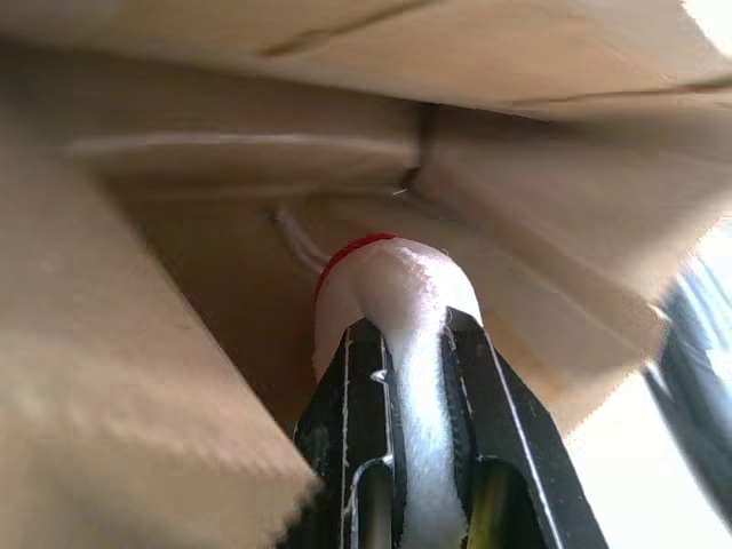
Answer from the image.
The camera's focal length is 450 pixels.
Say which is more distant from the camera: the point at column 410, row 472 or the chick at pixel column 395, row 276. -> the chick at pixel column 395, row 276
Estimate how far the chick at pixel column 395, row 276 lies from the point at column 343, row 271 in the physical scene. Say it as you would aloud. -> two centimetres
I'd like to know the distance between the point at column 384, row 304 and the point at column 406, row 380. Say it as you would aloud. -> two centimetres
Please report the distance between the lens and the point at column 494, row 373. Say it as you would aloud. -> seven centimetres
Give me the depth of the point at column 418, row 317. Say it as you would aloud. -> eight centimetres
